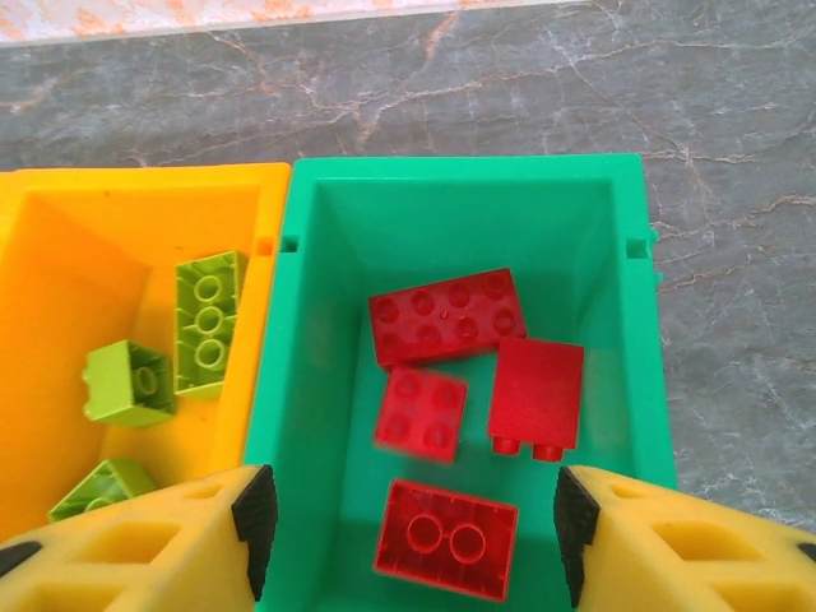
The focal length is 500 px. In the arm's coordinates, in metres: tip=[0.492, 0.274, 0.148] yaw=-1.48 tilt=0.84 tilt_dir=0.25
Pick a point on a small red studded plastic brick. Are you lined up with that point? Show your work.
Small red studded plastic brick: pixel (443, 538)
Spot straight below the gripper: (462, 491)
Gap right in the picture ≈ -0.008 m
Gap up in the picture ≈ -0.016 m
Picture right, in the arm's axes = (cos(yaw), sin(yaw)) = (cos(-1.48), sin(-1.48)) = (0.091, -0.996)
Picture up, in the arm's axes = (-sin(yaw), cos(yaw)) = (0.996, 0.091)
Move = gap right · picture right + gap up · picture up = -0.008 · (0.091, -0.996) + (-0.016) · (0.996, 0.091) = (-0.017, 0.007) m
Goal = tip + move = (0.492, 0.274) + (-0.017, 0.007) = (0.475, 0.281) m
Length of the move = √((-0.017)² + 0.007²) = 0.018 m
Lined up (within 0.02 m)? 0.018 < 0.02, so yes
